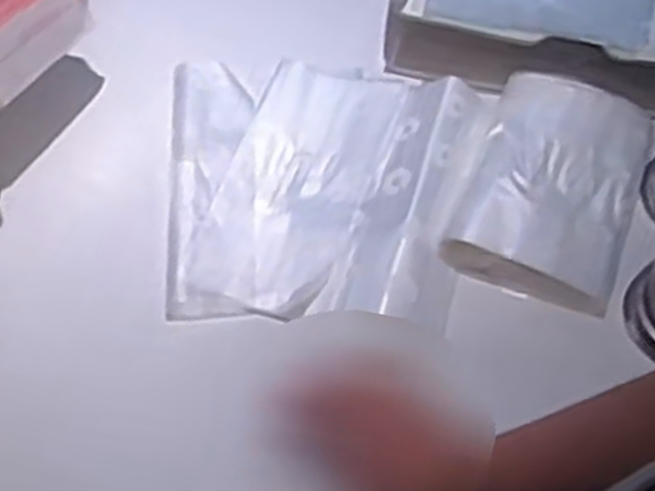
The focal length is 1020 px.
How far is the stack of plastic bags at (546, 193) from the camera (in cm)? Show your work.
Endpoints: (585, 82), (515, 292)
Actual size ≈ 17.2 cm
Size in the image = √((585 − 515)² + (292 − 82)²) = 221 px
Depth = focal length × actual size ÷ size in the image = 1020 × 17.2 ÷ 221 = 79.4 cm
